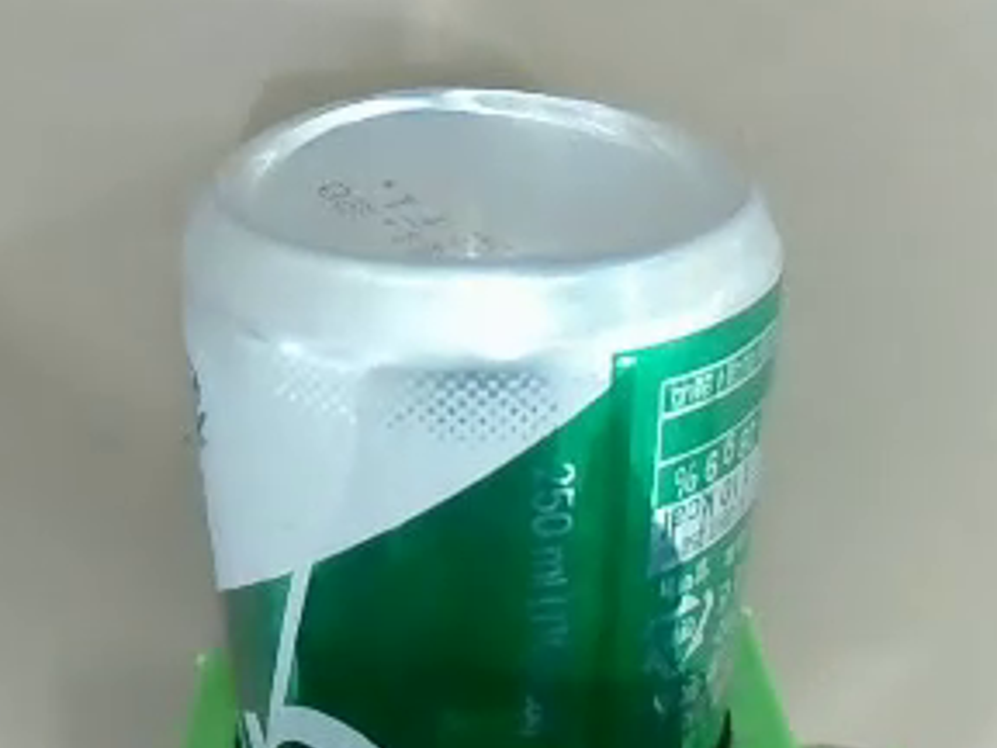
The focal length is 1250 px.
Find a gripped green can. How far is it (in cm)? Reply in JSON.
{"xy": [493, 652], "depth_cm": 9.7}
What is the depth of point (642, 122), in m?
0.118
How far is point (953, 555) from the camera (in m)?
0.157
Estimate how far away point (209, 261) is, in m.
0.096
